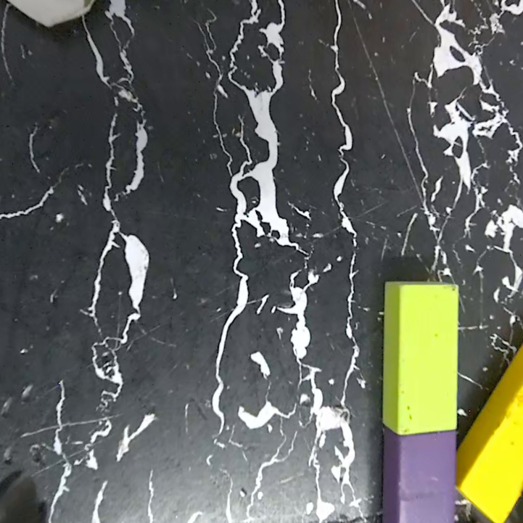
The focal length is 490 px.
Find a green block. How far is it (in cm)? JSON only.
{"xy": [421, 305], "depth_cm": 21.3}
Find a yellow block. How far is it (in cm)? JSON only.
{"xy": [517, 423], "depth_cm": 22.7}
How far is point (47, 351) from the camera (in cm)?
18.4
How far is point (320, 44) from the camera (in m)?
0.219
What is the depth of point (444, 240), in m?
0.235
